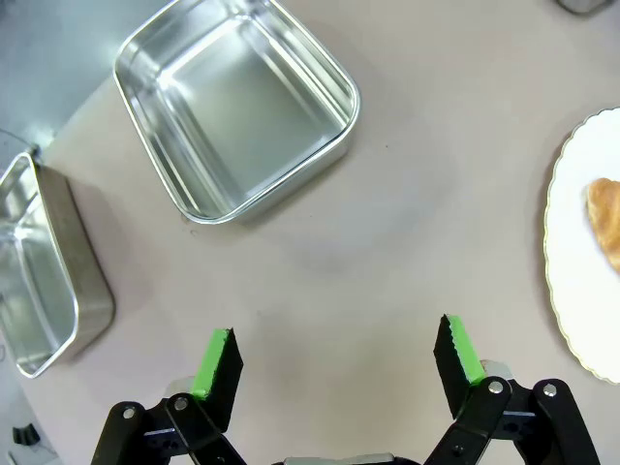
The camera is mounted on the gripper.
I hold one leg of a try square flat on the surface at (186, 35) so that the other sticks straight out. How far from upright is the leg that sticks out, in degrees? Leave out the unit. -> 79
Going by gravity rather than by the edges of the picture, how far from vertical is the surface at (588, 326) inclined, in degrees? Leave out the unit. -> 86
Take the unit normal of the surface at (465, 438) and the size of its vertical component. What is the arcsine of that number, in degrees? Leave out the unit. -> 20
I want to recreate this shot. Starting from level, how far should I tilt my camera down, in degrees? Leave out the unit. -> 79
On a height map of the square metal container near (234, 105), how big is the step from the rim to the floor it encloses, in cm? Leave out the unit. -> 5.4
